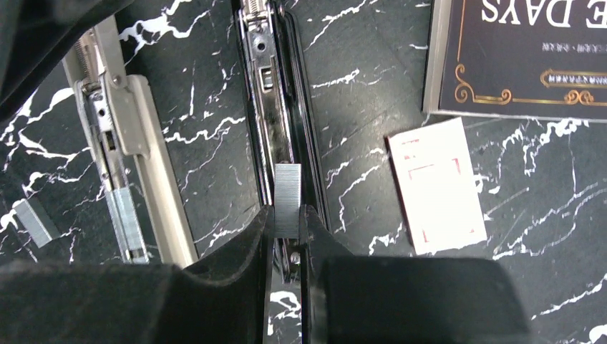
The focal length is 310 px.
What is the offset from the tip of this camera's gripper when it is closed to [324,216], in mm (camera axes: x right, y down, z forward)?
(20, 7, 35)

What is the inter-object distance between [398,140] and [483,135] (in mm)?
49

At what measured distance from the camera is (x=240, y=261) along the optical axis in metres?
0.08

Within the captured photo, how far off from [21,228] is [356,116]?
0.798ft

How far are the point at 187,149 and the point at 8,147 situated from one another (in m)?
0.13

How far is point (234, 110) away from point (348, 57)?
7.3cm

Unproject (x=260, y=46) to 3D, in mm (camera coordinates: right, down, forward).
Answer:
(-21, -63, 152)

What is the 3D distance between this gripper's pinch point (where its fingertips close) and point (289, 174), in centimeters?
1.8

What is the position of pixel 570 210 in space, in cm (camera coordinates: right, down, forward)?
(14.8, 1.9, 17.0)

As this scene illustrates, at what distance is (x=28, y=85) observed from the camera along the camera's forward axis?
105mm

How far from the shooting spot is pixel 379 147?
17.8 cm

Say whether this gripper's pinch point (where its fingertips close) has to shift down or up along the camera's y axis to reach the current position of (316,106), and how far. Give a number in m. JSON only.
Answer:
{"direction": "up", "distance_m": 0.057}

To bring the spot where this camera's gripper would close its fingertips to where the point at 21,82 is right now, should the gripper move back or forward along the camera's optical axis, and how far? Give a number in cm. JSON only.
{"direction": "back", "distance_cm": 5.0}

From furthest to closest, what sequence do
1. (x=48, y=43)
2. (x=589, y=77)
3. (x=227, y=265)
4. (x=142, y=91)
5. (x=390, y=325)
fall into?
1. (x=142, y=91)
2. (x=589, y=77)
3. (x=48, y=43)
4. (x=227, y=265)
5. (x=390, y=325)

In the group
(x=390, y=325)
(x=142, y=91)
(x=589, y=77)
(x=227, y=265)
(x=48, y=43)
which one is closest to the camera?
(x=390, y=325)

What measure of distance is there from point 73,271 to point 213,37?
0.17 m

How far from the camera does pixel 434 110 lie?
15.3 cm

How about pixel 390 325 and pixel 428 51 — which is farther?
pixel 428 51

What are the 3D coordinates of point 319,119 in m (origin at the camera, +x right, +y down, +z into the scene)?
(0.009, -0.032, 0.180)

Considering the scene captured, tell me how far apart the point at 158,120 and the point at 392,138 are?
0.14 metres

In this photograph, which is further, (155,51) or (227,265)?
(155,51)

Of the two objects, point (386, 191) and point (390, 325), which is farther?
point (386, 191)

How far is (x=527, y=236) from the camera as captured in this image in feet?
0.57

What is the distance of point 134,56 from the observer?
188 millimetres

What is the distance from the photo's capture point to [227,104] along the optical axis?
185 millimetres

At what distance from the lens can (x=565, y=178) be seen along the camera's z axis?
16.8cm

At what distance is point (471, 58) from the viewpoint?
14.6 centimetres
